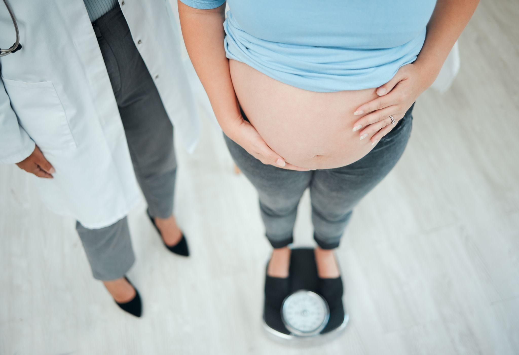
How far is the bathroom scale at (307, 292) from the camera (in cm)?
126.4
